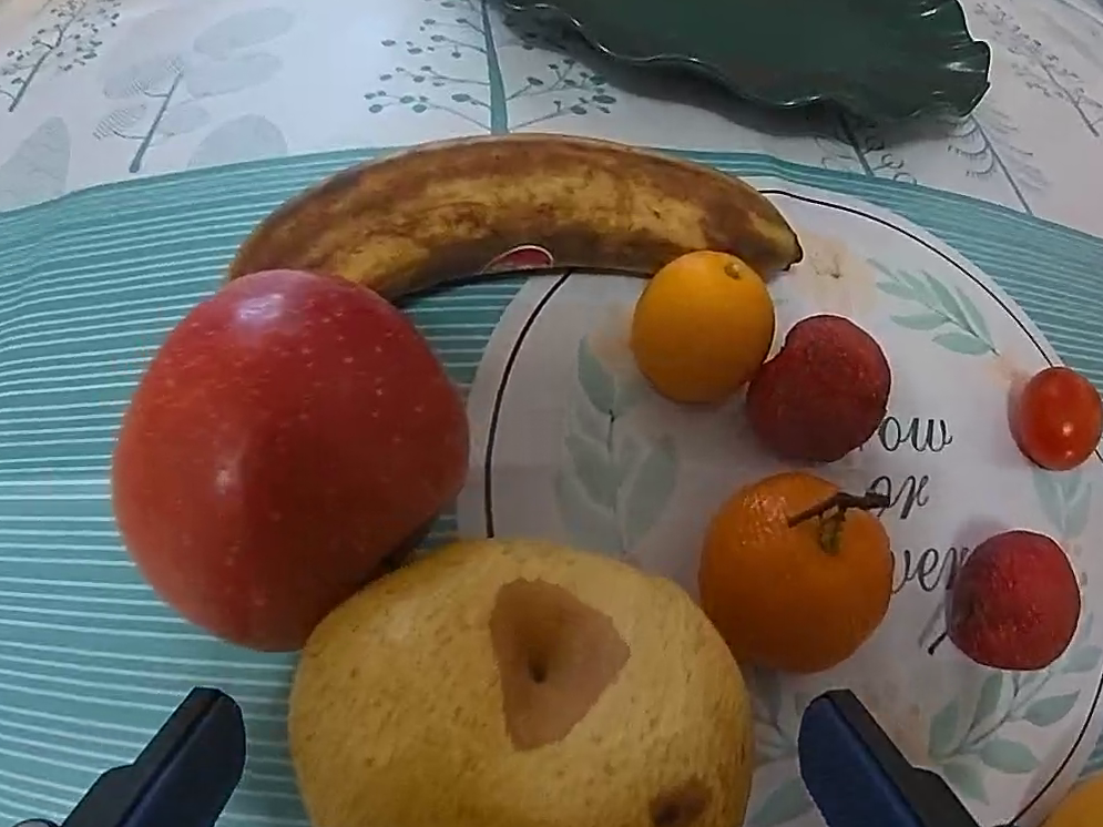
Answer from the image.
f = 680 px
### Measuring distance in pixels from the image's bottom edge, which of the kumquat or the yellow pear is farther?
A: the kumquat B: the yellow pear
A

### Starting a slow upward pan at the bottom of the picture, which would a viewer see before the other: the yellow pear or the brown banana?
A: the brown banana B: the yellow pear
B

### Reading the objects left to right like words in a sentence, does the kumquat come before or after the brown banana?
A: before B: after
B

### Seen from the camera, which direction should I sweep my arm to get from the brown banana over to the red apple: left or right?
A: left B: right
A

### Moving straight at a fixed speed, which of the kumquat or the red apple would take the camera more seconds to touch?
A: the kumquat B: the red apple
A

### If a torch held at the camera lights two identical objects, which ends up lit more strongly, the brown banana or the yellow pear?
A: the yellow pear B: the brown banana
A

